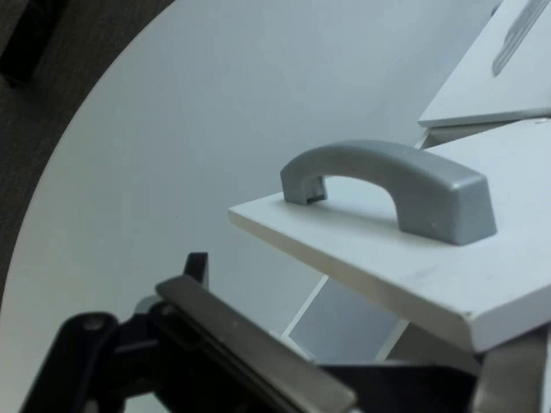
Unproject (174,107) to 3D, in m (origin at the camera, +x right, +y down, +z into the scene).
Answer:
(-0.098, -0.096, 0.402)

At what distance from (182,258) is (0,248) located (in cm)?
82.7

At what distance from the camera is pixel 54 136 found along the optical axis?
3.314ft

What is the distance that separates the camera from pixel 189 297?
0.358ft

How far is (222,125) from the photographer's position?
42.1 centimetres

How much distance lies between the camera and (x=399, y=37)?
18.99 inches

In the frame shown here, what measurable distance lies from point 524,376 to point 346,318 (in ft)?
1.115

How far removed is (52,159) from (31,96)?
2.500ft

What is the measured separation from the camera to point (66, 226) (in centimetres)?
37.7

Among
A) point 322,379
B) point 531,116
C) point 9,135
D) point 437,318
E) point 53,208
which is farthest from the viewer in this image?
point 9,135

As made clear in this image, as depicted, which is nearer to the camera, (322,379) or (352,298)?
(322,379)

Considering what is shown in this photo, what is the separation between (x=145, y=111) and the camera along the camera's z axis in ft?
1.288

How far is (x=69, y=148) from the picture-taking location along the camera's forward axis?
0.371 metres

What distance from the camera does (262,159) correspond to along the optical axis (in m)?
0.440

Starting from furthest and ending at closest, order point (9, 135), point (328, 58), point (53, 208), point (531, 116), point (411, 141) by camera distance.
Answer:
point (9, 135), point (411, 141), point (328, 58), point (53, 208), point (531, 116)

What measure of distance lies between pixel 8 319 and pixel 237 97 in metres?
0.300

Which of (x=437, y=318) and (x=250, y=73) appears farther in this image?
(x=250, y=73)

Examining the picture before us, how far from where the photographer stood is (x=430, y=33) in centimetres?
49.7

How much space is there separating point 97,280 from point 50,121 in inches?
30.50

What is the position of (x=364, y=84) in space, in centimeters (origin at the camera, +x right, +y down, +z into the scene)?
(9.7, -13.5, 47.3)

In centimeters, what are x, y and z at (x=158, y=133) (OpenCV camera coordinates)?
(-11.3, -7.0, 39.9)

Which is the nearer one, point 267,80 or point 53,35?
point 267,80
